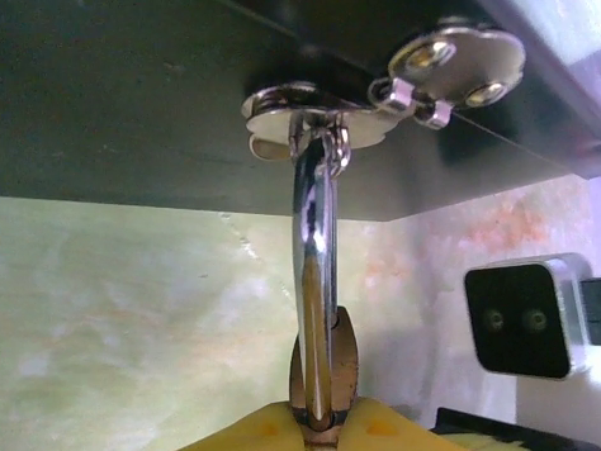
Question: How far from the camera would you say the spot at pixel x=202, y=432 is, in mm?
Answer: 127mm

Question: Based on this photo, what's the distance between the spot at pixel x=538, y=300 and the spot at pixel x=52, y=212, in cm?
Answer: 15.3cm

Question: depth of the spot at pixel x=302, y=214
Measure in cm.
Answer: 7.2cm

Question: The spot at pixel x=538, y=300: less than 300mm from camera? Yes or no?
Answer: Yes

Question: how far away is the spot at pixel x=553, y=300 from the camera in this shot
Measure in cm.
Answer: 16.6cm

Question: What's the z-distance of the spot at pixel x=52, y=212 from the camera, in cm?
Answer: 10.8cm

